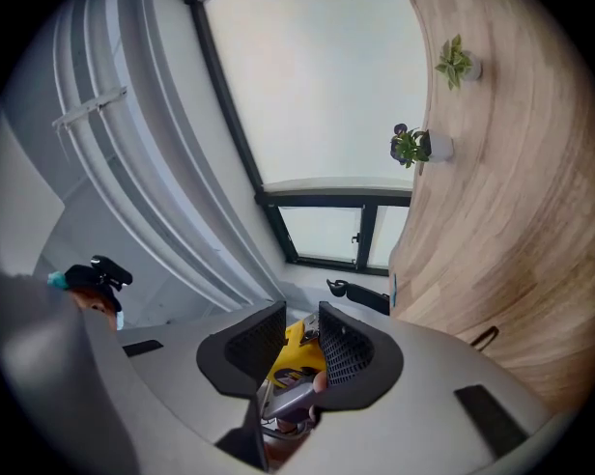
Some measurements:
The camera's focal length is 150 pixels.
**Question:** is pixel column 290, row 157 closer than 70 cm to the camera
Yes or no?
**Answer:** no

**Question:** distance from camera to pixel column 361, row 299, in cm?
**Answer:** It's 113.0 cm away.

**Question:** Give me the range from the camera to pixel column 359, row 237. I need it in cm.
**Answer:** 117.9 cm or so.

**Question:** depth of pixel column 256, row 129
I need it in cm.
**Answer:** Pixel column 256, row 129 sits about 83.3 cm away.

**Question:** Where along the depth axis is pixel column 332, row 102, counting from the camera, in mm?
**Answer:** About 599 mm from the camera.

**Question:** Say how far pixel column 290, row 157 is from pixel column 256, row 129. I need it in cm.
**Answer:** About 30.6 cm, straight-line.

